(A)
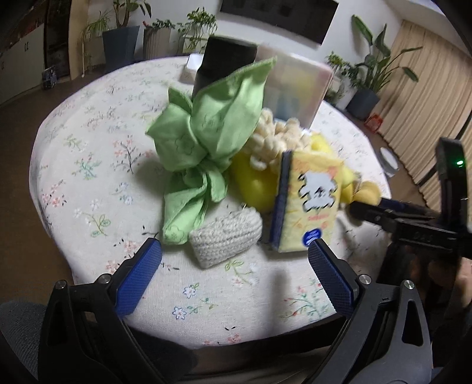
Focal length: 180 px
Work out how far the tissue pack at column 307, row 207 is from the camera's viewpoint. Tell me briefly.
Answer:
Estimated at 124 mm.
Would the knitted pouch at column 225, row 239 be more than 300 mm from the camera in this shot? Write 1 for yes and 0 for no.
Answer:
0
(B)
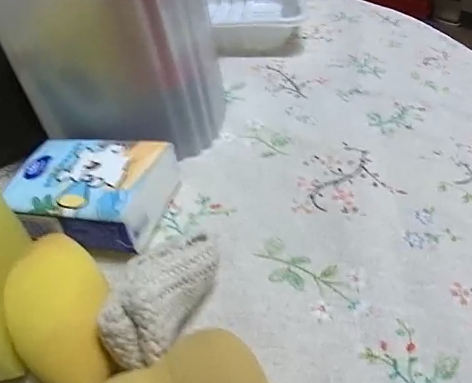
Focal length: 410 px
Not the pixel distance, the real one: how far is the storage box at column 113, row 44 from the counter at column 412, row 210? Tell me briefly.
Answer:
~156 mm
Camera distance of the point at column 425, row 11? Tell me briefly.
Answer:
About 1775 mm from the camera.
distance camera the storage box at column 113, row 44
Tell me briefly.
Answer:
It's about 177 mm away.
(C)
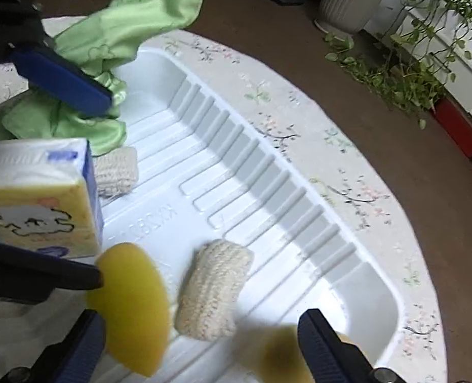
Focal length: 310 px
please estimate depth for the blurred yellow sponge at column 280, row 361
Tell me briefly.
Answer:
Somewhere near 129 mm.
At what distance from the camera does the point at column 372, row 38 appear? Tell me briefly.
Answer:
1531 mm.
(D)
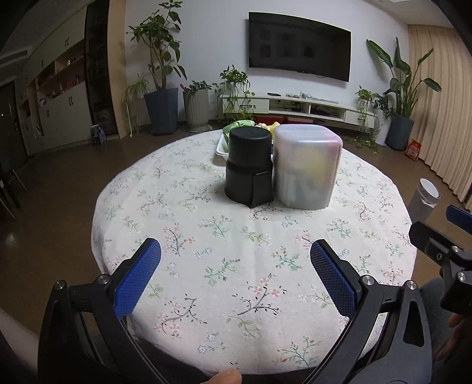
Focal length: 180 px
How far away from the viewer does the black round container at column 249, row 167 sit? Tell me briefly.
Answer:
About 273 mm from the camera.
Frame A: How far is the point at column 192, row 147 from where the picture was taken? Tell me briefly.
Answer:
It's 118 mm away.
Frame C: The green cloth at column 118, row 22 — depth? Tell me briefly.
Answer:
It's 129 mm away.
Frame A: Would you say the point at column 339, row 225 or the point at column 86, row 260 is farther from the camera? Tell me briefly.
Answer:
Probably the point at column 339, row 225.
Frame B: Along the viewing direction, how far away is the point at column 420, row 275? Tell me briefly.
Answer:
It's roughly 151 mm from the lens.
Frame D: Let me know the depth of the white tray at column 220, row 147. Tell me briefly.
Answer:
436 mm or so.
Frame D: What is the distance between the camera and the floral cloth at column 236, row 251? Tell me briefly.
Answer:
Approximately 227 mm.
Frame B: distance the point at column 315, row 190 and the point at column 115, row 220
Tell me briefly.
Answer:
Roughly 93 mm in a straight line.
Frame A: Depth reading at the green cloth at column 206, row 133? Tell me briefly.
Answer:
The camera is 113 mm from the green cloth at column 206, row 133.
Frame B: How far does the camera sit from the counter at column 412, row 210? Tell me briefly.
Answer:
Estimated at 178 mm.
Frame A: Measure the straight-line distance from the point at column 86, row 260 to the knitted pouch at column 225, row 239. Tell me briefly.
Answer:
I'd say 110 mm.
